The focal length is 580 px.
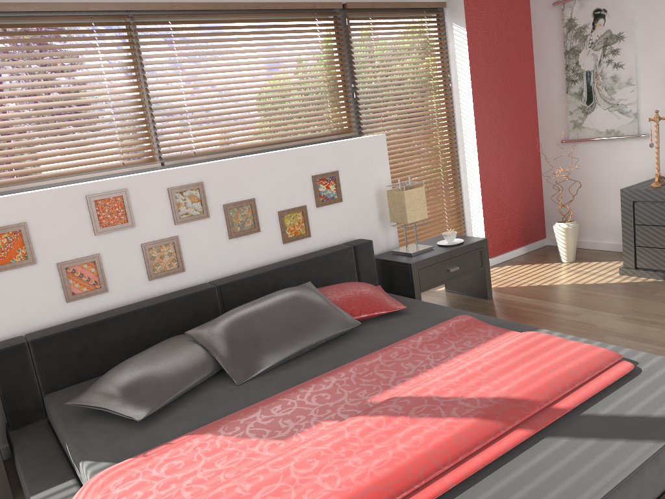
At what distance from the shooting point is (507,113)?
471cm

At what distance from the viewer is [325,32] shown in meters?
3.83

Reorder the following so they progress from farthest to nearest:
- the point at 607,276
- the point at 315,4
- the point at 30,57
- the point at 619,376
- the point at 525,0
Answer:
the point at 525,0 → the point at 607,276 → the point at 315,4 → the point at 30,57 → the point at 619,376

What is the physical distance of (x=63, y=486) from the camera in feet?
6.75

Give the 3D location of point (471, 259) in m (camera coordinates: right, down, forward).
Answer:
(0.92, 0.07, 3.82)

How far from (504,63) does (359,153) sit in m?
1.73

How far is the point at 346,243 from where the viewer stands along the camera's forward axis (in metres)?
3.65

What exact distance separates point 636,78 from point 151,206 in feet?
11.6

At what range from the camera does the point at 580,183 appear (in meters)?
4.51

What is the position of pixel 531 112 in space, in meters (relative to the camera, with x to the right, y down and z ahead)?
(1.69, -1.16, 4.88)

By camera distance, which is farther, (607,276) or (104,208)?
(607,276)

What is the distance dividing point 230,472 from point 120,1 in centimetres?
253

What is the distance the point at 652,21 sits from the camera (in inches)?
158

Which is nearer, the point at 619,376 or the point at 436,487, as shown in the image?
the point at 436,487

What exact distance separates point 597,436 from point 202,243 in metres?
2.20

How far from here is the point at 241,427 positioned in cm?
197

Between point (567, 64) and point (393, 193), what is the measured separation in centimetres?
206

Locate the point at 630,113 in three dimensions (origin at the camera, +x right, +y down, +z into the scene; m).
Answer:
(2.21, -1.01, 4.28)

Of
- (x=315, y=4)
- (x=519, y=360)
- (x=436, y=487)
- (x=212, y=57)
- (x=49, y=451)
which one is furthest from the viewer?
(x=315, y=4)

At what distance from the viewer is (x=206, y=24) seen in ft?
11.3

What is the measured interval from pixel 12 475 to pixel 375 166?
8.67 ft

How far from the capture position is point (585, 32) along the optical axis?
4.42 metres
